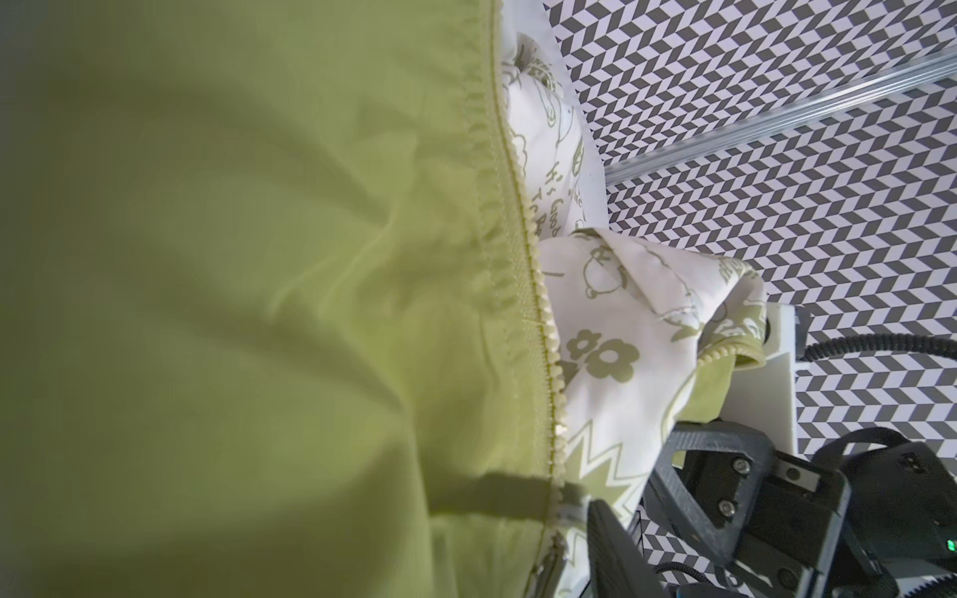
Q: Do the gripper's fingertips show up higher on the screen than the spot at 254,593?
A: Yes.
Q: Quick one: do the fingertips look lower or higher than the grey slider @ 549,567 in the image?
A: The fingertips are higher in the image.
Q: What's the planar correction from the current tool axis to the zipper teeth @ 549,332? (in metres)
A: Aligning the claw with the zipper teeth @ 549,332 in the end effector's frame takes 0.012 metres right and 0.043 metres up.
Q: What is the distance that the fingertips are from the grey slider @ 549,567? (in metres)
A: About 0.015 metres straight-line.
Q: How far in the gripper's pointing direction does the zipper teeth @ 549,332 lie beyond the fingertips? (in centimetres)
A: 2.3 centimetres forward.
